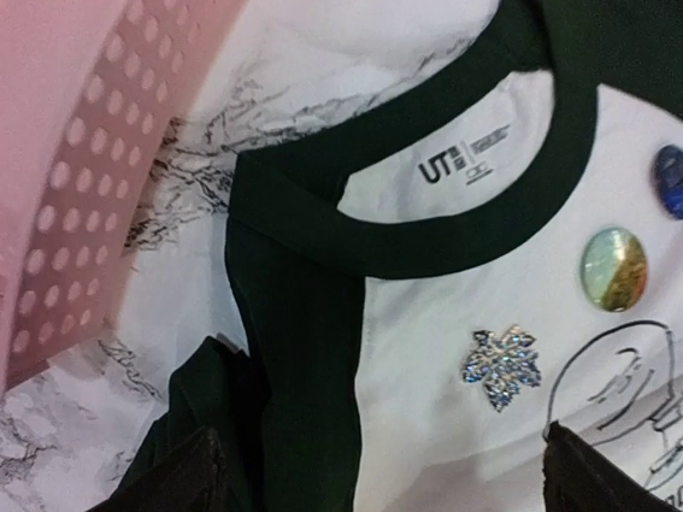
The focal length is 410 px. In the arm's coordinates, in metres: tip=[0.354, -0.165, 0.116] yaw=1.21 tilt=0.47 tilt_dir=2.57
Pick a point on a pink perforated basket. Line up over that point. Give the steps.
Pink perforated basket: at (111, 43)
Where the gripper would land: (361, 364)
Error right in the image ≈ -0.086 m
Error up in the image ≈ 0.116 m
Image right, in the arm's axes = (cos(yaw), sin(yaw)) = (cos(1.21), sin(1.21)) = (0.353, 0.936)
Image up, in the arm's axes = (-sin(yaw), cos(yaw)) = (-0.936, 0.353)
Move = error right × image right + error up × image up = -0.086 × (0.353, 0.936) + 0.116 × (-0.936, 0.353) = (-0.139, -0.040) m
New position = tip + move = (0.354, -0.165) + (-0.139, -0.040) = (0.215, -0.205) m
Length of the move = √((-0.139)² + (-0.040)²) = 0.145 m
Already lined up (within 0.02 m)? 0.145 ≥ 0.02, so no
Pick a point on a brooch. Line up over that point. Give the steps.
Brooch: at (501, 363)
Where the gripper would land: (361, 364)
Error right in the image ≈ 0.066 m
Error up in the image ≈ -0.002 m
Image right, in the arm's axes = (cos(yaw), sin(yaw)) = (cos(1.21), sin(1.21)) = (0.353, 0.936)
Image up, in the arm's axes = (-sin(yaw), cos(yaw)) = (-0.936, 0.353)
Move = error right × image right + error up × image up = 0.066 × (0.353, 0.936) + (-0.002) × (-0.936, 0.353) = (0.025, 0.061) m
New position = tip + move = (0.354, -0.165) + (0.025, 0.061) = (0.379, -0.104) m
Length of the move = √(0.025² + 0.061²) = 0.066 m
Already lined up (within 0.02 m)? 0.066 ≥ 0.02, so no
